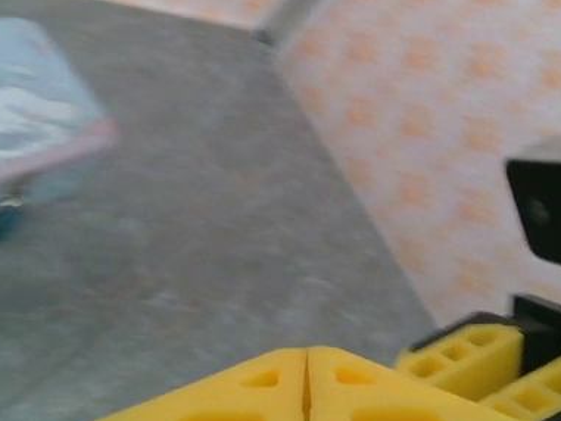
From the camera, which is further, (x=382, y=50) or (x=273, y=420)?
(x=382, y=50)

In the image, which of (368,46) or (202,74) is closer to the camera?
(202,74)

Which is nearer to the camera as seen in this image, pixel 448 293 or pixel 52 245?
pixel 52 245

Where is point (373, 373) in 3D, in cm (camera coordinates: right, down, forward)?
(1.3, 2.2, 8.2)

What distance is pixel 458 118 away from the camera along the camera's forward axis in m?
0.753

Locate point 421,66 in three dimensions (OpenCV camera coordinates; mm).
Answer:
(195, -198, 777)

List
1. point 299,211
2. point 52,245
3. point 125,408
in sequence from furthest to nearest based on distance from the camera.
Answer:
point 299,211, point 52,245, point 125,408

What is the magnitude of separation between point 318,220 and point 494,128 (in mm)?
258

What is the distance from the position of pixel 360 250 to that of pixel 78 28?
404 mm

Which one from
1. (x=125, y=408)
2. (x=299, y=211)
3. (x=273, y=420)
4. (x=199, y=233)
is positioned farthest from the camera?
(x=299, y=211)

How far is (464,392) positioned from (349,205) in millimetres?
561

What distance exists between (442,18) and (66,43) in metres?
0.474

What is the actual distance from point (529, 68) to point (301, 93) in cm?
35.6

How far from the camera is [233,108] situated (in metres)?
0.705

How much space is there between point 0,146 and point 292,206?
13.92 inches

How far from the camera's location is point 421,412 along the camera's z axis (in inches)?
2.83

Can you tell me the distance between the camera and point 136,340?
0.446 meters

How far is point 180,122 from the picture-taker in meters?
0.625

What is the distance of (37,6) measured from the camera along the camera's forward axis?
0.587 m

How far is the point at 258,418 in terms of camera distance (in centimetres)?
7.2

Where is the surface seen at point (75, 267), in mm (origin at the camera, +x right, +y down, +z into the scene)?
(-155, 42, 449)

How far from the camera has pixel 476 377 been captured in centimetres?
19.2

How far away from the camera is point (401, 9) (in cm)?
78.7
